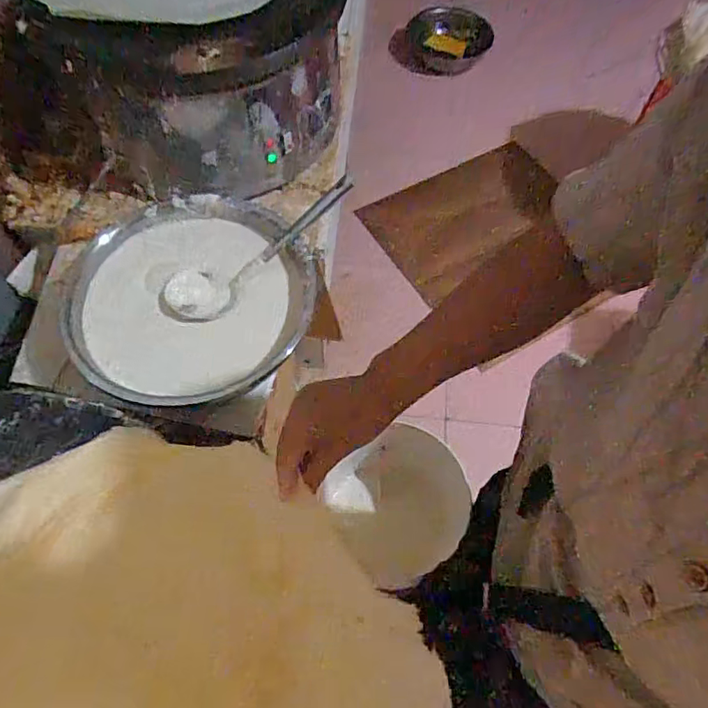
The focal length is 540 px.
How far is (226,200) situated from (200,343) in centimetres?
25.4

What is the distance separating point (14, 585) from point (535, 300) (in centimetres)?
55.0

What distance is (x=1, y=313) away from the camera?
42.00 inches

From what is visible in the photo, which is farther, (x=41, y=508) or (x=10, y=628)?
(x=41, y=508)

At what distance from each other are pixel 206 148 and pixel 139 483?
63.2 centimetres

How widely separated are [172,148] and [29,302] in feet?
1.489

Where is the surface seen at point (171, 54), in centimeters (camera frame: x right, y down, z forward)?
(-27.2, -44.8, 81.1)

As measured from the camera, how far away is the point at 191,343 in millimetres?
874

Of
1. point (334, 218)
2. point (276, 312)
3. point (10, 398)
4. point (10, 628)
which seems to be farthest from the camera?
point (334, 218)

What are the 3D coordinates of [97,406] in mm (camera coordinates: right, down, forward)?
(-312, 64, 659)

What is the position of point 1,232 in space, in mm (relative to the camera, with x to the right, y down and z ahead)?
(-662, -229, 1021)

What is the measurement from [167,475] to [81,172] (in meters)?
0.690

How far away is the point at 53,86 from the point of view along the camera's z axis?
2.837 feet

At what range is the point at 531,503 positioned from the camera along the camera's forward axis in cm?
54.1

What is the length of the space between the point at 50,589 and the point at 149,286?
517 mm

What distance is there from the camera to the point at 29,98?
875 millimetres

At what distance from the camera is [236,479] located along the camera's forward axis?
0.600 metres

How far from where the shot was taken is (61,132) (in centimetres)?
93.1

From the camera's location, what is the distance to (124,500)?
0.569 m

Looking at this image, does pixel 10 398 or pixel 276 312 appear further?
pixel 276 312

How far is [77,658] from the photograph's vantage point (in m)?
0.501

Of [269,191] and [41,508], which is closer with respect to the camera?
[41,508]

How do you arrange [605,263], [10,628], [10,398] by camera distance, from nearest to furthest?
[605,263] < [10,628] < [10,398]
